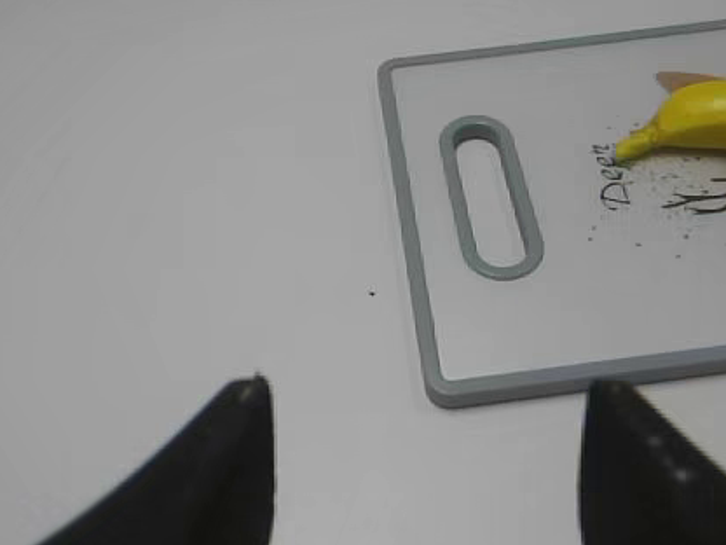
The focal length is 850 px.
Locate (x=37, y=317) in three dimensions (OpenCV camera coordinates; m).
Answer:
(-0.158, 0.021, 0.431)

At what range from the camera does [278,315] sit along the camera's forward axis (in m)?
0.416

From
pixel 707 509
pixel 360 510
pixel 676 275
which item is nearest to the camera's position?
pixel 707 509

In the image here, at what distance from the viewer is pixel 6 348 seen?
42.1 centimetres

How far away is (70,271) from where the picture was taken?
445 millimetres

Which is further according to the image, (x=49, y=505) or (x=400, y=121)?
(x=400, y=121)

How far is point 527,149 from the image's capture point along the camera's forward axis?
0.457 m

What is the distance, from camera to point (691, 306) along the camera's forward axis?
0.388m

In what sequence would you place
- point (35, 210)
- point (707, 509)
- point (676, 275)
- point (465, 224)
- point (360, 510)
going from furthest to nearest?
1. point (35, 210)
2. point (465, 224)
3. point (676, 275)
4. point (360, 510)
5. point (707, 509)

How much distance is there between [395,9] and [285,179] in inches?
6.21

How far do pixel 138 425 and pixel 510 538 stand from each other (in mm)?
167

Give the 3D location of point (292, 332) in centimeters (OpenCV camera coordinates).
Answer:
(-3.3, 2.8, 40.9)

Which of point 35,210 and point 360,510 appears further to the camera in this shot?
point 35,210

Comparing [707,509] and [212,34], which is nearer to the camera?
[707,509]

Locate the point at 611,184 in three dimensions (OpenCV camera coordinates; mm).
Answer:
(129, -46, 436)

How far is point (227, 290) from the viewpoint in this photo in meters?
0.429

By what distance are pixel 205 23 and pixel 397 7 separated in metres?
0.126

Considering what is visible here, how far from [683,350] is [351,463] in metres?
0.153

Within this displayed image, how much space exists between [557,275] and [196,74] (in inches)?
10.33

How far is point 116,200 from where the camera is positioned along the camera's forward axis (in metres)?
0.472

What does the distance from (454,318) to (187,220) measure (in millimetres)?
156

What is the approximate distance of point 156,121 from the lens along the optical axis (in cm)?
50.7

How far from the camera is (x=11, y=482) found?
380 millimetres
